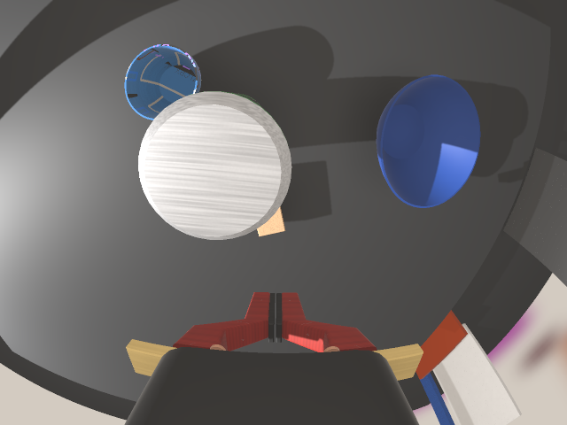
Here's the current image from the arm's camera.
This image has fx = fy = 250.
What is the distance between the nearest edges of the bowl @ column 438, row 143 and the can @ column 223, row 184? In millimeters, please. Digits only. 74
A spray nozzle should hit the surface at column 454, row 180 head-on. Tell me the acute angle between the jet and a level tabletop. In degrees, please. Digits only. 20
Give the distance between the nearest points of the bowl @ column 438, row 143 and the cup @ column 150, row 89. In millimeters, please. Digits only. 124
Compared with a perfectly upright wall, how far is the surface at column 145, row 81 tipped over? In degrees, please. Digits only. 14
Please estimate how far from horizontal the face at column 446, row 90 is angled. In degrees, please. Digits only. 67
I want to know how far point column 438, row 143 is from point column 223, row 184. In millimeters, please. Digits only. 218
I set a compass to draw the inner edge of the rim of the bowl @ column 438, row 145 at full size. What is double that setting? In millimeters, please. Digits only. 105
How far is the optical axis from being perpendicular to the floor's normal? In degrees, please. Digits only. 62
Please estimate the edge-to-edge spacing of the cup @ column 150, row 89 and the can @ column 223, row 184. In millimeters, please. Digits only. 7
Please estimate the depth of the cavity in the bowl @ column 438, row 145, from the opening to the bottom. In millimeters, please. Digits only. 52
